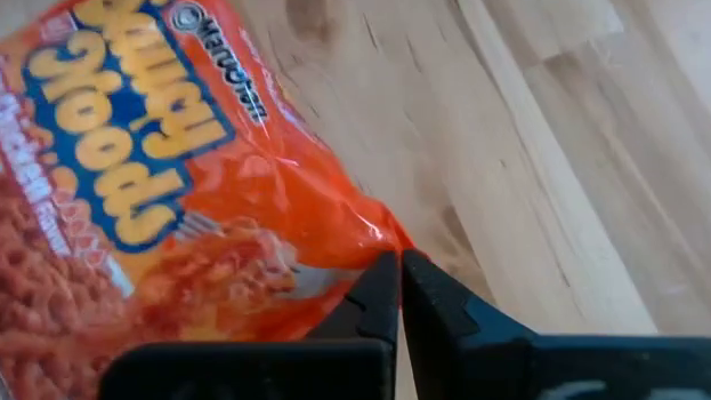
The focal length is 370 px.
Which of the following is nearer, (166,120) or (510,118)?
(166,120)

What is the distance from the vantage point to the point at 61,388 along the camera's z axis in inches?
3.71

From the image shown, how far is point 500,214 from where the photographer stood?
12.9 centimetres

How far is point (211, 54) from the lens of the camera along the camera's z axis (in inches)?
4.41

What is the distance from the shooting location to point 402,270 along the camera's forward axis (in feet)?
0.293

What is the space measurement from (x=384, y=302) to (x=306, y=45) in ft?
0.380

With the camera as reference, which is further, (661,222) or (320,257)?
(661,222)

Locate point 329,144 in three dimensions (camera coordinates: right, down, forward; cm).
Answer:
(-1.0, -2.1, 14.0)

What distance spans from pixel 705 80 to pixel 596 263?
0.081 meters

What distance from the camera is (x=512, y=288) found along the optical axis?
0.124 metres

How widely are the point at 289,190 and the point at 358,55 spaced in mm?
73

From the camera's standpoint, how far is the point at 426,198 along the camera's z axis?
133 millimetres

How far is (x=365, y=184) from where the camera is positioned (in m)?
0.136

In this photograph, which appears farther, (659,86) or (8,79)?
(659,86)

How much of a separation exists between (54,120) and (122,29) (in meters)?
0.034

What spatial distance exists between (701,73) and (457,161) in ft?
0.315

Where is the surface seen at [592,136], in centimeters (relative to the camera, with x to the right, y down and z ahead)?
(8.6, -2.3, 13.2)

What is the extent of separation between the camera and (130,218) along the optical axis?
100mm

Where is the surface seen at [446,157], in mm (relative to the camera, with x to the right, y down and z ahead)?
(34, -16, 135)

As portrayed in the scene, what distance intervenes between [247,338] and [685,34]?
0.186 metres

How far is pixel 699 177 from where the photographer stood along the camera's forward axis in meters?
0.125
